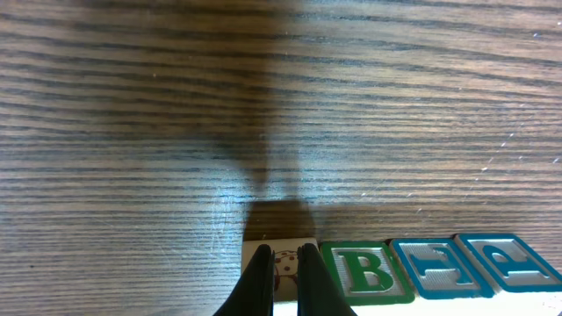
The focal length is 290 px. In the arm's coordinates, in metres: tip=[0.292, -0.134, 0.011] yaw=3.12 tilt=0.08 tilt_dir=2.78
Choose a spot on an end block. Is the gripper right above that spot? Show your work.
End block: at (283, 262)
Spot straight below the gripper: (275, 219)
Error right in the image ≈ 0.001 m
Error up in the image ≈ -0.007 m
Image right, in the arm's axes = (cos(yaw), sin(yaw)) = (cos(3.12), sin(3.12)) = (-1.000, 0.022)
Image up, in the arm's axes = (-sin(yaw), cos(yaw)) = (-0.022, -1.000)
Move = error right * image right + error up * image up = 0.001 * (-1.000, 0.022) + (-0.007) * (-0.022, -1.000) = (-0.001, 0.007) m
Goal = tip + move = (0.292, -0.134) + (-0.001, 0.007) = (0.291, -0.127) m
Distance to move = sqrt((-0.001)^2 + 0.007^2) = 0.007 m
Lined up (within 0.02 m)? 0.007 < 0.02, so yes
